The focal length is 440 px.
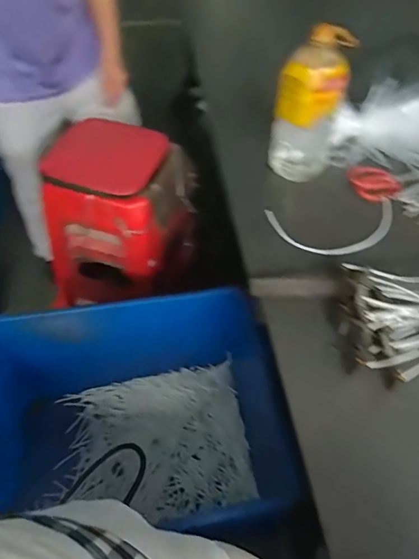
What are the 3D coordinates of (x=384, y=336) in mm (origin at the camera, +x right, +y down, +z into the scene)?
(259, 85, 657)

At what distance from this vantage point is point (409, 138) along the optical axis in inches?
39.28

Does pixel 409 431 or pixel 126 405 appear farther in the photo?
pixel 126 405

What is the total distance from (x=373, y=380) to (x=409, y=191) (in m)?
0.443

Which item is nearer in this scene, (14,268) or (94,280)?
(94,280)

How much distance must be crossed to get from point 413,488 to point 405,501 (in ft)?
0.065

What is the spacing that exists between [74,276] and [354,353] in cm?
91.8

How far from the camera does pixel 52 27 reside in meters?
1.181

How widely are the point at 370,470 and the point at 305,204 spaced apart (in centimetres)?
56.1

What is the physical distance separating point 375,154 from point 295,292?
419 mm

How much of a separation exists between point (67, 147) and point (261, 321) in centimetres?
78.9

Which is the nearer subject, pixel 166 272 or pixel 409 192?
pixel 409 192

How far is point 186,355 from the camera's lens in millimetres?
1094

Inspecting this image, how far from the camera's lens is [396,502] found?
1.941 feet

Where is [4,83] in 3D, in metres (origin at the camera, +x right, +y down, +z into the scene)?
(-0.575, -0.549, 1.247)

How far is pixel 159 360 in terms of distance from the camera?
1.088 m

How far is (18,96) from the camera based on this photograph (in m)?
1.278

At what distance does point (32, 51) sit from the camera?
1204mm

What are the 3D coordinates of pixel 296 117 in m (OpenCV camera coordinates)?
(0.166, -0.311, 0.856)

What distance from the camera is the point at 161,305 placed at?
933 millimetres

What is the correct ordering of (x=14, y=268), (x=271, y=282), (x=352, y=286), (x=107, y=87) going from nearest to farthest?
1. (x=352, y=286)
2. (x=271, y=282)
3. (x=107, y=87)
4. (x=14, y=268)

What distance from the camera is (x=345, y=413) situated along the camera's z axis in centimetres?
67.3

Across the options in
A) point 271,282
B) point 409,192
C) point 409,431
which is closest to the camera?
point 409,431
